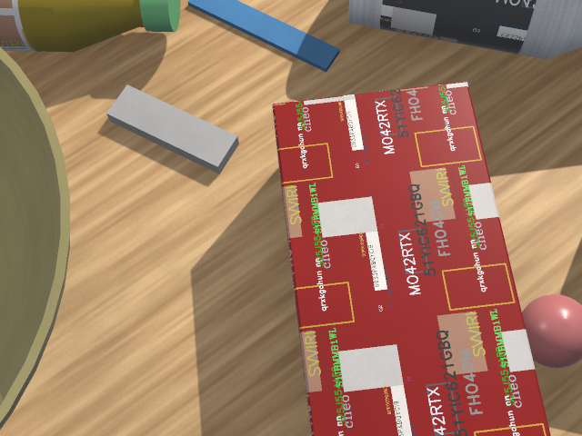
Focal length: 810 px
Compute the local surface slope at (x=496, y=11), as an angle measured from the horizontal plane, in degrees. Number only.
62
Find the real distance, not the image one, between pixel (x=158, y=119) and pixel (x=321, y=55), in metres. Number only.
0.085
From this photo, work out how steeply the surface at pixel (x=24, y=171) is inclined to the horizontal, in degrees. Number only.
49
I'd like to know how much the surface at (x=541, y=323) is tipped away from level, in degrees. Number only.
36
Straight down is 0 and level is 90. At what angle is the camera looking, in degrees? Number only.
23
